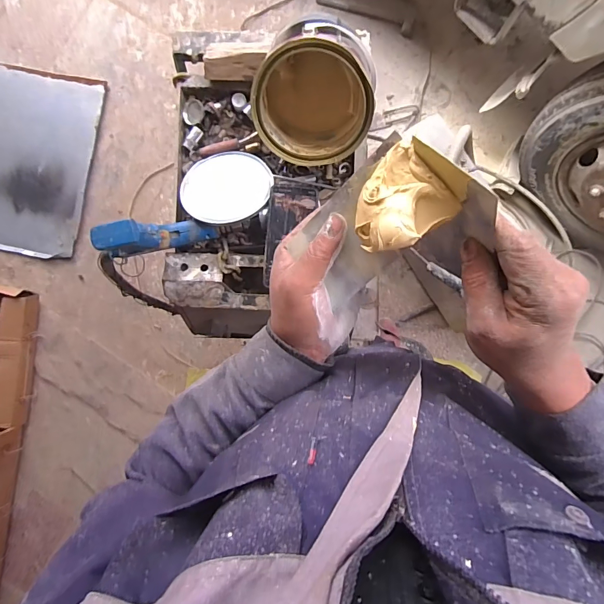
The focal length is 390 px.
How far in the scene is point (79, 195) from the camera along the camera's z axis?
1.611 metres

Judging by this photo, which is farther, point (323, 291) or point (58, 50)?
point (58, 50)

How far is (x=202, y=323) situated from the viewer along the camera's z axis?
796mm

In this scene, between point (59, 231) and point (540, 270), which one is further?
point (59, 231)

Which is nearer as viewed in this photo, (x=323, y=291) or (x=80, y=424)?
(x=323, y=291)

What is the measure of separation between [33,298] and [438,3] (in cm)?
211.4

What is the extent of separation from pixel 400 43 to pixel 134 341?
164.6cm

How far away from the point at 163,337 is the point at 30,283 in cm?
64.8

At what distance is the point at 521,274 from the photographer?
0.878 ft

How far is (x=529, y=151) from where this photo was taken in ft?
4.143

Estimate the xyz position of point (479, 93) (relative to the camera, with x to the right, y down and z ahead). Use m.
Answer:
(0.723, -0.848, 1.570)

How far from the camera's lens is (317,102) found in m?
0.621

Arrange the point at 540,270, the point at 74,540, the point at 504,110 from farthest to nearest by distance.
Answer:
the point at 504,110, the point at 74,540, the point at 540,270

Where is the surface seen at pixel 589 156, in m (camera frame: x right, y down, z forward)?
(0.848, -0.427, 1.136)

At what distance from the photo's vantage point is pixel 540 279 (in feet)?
0.861

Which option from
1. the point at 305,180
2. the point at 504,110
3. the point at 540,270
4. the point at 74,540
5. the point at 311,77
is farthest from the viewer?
the point at 504,110

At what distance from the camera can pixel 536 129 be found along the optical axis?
1189mm

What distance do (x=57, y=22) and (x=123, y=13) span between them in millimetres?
279

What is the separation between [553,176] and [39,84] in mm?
1995

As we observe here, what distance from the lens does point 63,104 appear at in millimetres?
1564

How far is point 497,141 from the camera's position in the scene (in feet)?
4.939

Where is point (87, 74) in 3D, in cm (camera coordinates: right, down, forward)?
(-88.8, -94.2, 160.0)

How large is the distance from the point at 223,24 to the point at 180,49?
3.823 feet
